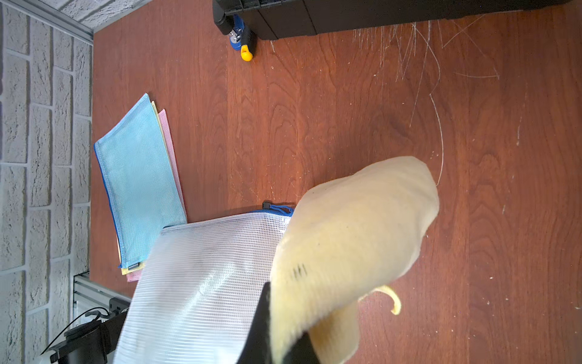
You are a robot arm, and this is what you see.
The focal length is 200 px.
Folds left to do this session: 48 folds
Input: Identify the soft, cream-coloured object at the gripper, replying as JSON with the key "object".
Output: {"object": "cloth"}
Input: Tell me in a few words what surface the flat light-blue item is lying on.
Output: a brown wood-grain tabletop
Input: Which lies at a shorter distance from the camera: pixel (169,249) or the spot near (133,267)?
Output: Pixel (169,249).
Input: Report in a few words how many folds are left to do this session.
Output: 48 folds
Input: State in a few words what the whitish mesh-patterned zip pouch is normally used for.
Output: holding papers or small items
